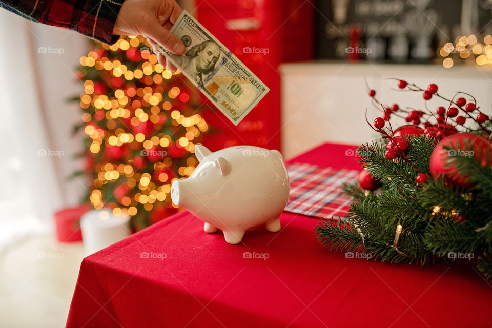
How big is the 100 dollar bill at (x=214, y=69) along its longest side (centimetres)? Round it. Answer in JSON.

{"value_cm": 16}

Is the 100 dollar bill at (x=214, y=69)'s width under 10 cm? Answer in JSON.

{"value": true}

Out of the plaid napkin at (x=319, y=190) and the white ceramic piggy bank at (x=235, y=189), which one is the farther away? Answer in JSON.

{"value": "plaid napkin"}

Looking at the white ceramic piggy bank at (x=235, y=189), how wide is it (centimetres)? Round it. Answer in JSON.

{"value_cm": 12}

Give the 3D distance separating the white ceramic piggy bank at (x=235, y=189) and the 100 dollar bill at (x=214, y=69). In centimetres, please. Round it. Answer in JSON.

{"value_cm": 21}

